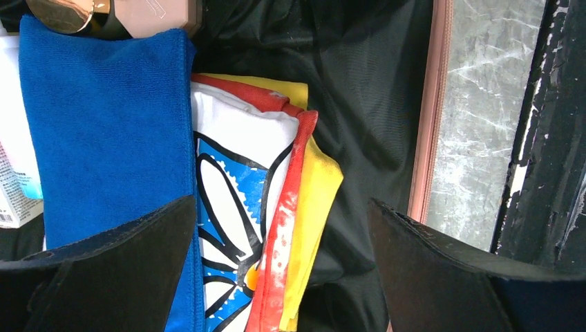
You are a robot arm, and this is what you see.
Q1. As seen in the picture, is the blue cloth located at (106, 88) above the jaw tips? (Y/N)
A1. Y

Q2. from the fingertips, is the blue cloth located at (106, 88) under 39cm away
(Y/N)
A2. Y

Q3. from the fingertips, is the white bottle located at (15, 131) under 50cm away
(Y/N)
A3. Y

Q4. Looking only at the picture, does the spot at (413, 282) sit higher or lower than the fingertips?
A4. lower

